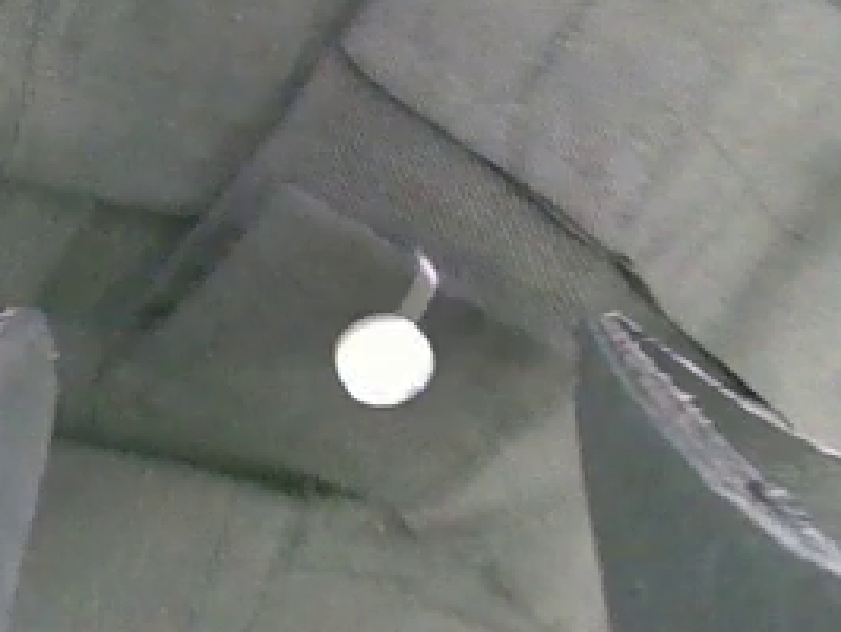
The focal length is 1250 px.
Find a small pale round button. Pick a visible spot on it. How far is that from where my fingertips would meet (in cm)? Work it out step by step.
Where the fingertips would meet: pixel (315, 341), depth ≈ 14.9 cm
Small pale round button: pixel (384, 361), depth ≈ 17.4 cm
Ahead = object depth - fingertip depth = 17.4 - 14.9 = 2.5 cm
Right of the fingertips ≈ 0.9 cm
Down from the fingertips ≈ 0.6 cm
Total distance = sqrt(ahead^2 + right^2 + down^2) = sqrt(2.5^2 + 0.9^2 + 0.6^2) = 2.7 cm
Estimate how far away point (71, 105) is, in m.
0.15
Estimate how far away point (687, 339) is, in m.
0.20
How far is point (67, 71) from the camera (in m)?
0.15
